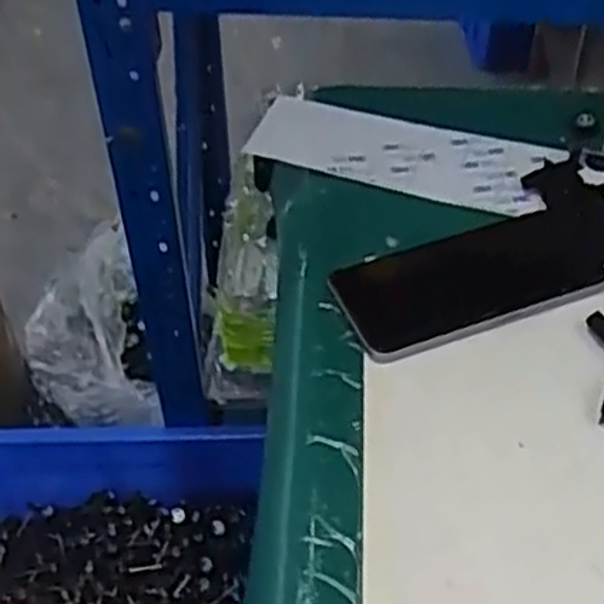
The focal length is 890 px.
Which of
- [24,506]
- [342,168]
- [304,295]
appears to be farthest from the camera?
[24,506]

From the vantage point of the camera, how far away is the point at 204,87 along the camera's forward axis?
1.096m

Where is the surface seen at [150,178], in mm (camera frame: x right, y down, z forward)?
(-129, -105, 776)

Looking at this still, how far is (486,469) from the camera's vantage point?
0.458 meters

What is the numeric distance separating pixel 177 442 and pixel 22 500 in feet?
0.713

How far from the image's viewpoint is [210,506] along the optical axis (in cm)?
107.9

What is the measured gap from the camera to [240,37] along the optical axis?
964mm

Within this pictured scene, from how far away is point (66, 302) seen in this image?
1.226 metres

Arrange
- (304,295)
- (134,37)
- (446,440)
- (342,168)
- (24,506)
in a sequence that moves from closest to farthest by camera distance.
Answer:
(446,440)
(304,295)
(342,168)
(134,37)
(24,506)

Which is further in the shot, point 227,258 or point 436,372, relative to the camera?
point 227,258

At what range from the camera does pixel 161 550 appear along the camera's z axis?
39.61 inches

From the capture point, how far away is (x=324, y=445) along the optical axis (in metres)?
0.466

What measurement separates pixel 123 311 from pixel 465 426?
909mm

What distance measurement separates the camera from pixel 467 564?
16.53 inches

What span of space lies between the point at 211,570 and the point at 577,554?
620 millimetres

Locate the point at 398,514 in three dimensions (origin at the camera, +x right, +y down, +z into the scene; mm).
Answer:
(47, 105, 432)

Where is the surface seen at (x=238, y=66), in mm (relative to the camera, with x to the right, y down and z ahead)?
(-72, -269, 1043)

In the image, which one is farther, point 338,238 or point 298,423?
point 338,238

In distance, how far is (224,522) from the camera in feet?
3.414

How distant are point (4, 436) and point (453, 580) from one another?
731mm

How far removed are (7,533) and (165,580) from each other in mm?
243

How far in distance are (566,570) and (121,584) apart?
664mm

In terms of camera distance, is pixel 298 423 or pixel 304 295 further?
pixel 304 295
